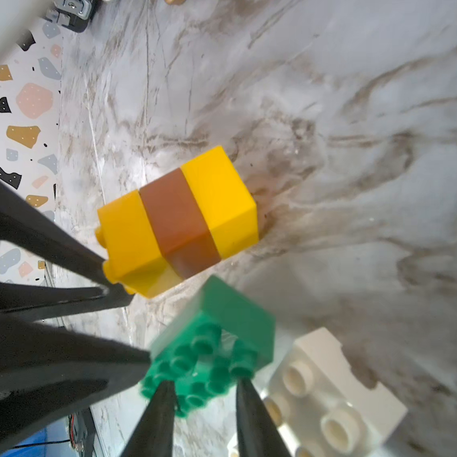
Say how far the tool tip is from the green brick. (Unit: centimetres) 1.6 cm
